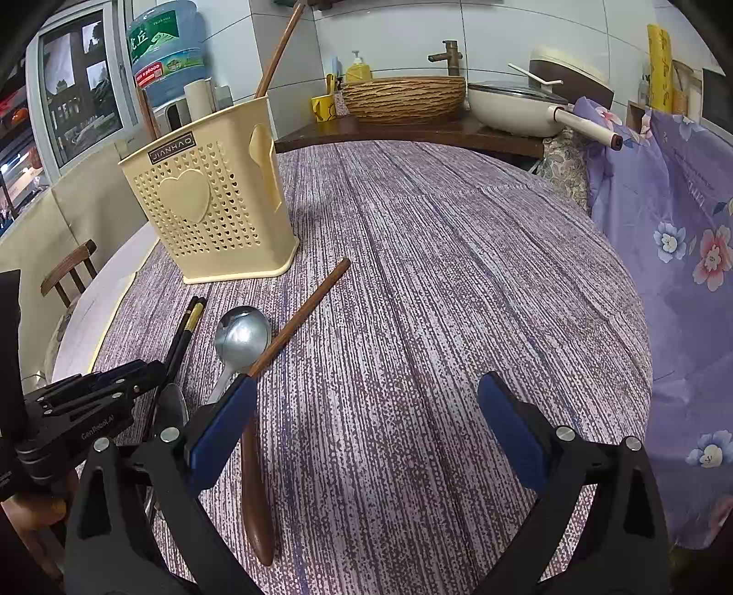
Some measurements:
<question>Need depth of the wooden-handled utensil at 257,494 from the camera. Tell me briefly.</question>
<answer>The camera is separated from the wooden-handled utensil at 257,494 by 0.112 metres.</answer>
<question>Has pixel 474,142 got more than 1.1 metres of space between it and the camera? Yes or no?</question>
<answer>no</answer>
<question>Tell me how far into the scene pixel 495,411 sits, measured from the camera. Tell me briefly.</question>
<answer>Along the camera's viewing axis, pixel 495,411 is 0.089 metres out.</answer>
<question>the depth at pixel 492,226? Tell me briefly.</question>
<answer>Looking through the camera, pixel 492,226 is about 0.263 metres away.</answer>
